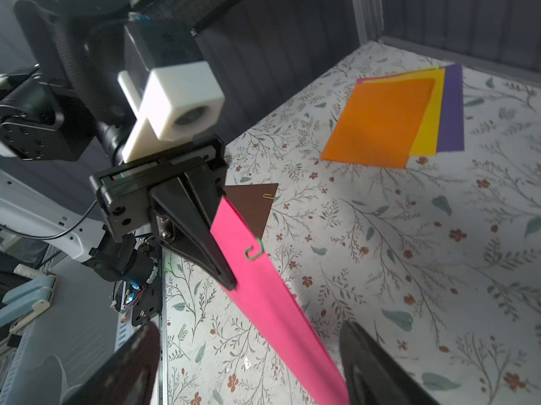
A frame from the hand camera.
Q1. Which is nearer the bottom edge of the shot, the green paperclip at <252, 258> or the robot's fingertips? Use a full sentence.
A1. The robot's fingertips are closer to the bottom edge than the green paperclip at <252, 258>.

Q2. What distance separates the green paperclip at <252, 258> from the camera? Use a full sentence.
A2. Seen from the camera, the green paperclip at <252, 258> lies at a depth of 0.131 m.

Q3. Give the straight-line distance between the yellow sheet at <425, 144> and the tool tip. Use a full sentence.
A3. Right now, the yellow sheet at <425, 144> is 0.431 m from the gripper tips.

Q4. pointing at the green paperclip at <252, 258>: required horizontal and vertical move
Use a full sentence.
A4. The horizontal and vertical correction to target the green paperclip at <252, 258> is 0.001 m to the left and 0.002 m up.

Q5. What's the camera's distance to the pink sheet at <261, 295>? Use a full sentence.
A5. Relative to the camera, the pink sheet at <261, 295> sits at a depth of 0.144 m.

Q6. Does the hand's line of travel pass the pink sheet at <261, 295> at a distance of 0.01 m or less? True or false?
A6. false

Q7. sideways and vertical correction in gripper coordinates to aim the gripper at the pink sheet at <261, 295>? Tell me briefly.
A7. Move 0.005 m to the right and 0.025 m down.

